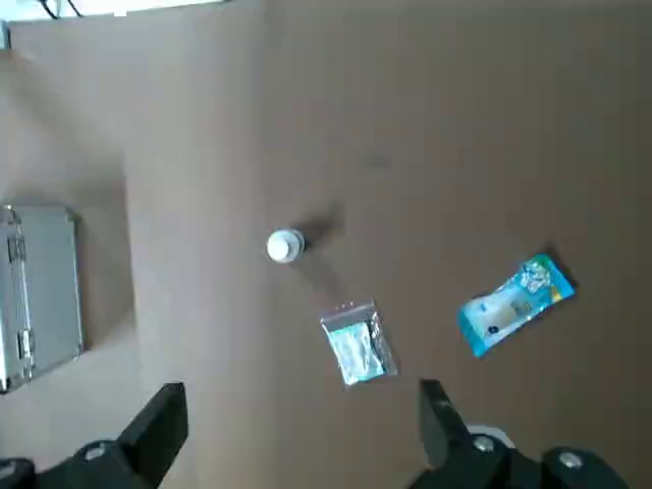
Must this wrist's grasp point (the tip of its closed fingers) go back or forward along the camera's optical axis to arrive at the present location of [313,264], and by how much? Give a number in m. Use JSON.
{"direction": "forward", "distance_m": 0.465}

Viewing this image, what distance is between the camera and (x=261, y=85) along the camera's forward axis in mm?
608

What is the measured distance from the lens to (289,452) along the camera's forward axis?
0.647 metres

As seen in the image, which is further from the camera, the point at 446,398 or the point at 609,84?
the point at 609,84

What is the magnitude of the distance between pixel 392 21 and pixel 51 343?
2.304 feet

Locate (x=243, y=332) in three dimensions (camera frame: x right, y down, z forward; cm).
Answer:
(-13.5, 14.0, 63.8)

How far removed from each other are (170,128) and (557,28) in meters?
0.600

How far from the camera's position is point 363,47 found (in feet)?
1.939

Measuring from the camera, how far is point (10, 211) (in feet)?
1.737

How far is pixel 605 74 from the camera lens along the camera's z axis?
566mm

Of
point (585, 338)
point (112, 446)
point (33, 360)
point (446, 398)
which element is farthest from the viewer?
point (585, 338)

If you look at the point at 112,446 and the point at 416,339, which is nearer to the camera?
the point at 112,446

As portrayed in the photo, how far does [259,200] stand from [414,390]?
387mm

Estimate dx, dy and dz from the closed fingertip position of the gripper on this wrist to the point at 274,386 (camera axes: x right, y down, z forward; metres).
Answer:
(-0.077, 0.174, 0.485)

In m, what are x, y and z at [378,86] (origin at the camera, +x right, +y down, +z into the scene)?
(0.077, -0.242, 0.593)

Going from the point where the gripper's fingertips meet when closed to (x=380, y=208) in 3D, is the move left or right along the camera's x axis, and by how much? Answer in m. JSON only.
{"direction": "right", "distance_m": 0.090}

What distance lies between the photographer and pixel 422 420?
0.433 ft

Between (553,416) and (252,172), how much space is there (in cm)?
60.3

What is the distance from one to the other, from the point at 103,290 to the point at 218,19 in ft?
1.556

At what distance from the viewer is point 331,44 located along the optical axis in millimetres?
595

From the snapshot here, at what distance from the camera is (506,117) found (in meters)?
0.581

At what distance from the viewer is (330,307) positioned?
0.623 metres

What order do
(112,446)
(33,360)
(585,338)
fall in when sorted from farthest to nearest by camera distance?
(585,338) → (33,360) → (112,446)

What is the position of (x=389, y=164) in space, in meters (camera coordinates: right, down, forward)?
(0.095, -0.124, 0.600)

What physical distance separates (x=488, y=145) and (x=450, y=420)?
1.825ft

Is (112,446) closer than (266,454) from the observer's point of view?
Yes

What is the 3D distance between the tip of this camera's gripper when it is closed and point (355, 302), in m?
0.468
